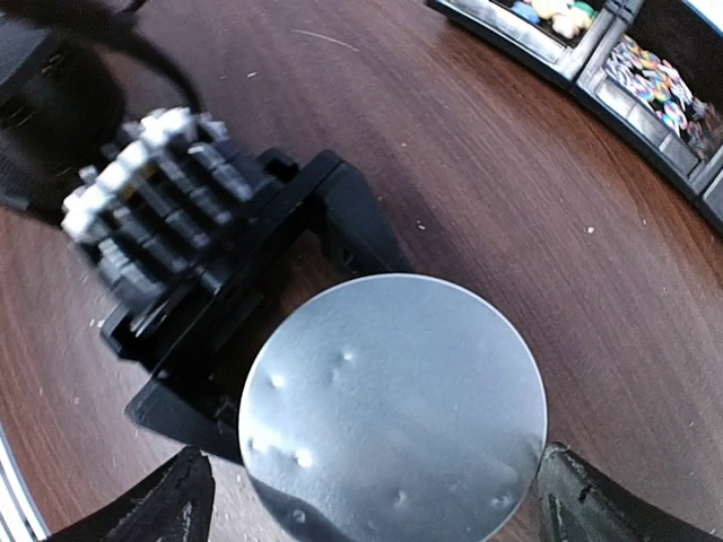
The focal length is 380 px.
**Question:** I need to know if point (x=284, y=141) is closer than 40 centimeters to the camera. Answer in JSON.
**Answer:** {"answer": true}

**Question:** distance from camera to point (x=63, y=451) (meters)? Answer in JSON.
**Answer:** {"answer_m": 0.167}

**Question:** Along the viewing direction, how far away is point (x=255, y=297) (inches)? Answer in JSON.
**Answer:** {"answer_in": 6.7}

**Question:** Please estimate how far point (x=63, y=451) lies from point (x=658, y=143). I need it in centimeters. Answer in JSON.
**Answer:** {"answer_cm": 43.7}

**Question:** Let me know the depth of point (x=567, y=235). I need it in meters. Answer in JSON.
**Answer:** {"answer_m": 0.215}

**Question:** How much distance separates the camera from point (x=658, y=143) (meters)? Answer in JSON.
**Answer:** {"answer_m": 0.200}

